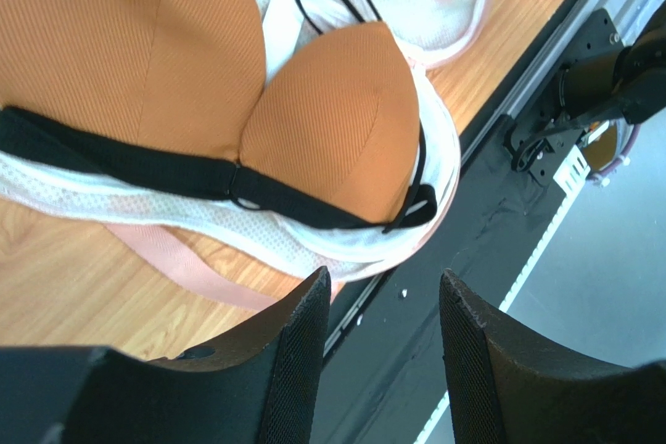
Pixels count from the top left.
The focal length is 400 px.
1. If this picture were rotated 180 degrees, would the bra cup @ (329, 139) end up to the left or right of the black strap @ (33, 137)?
left
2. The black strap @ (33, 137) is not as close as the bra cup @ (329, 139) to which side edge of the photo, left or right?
right
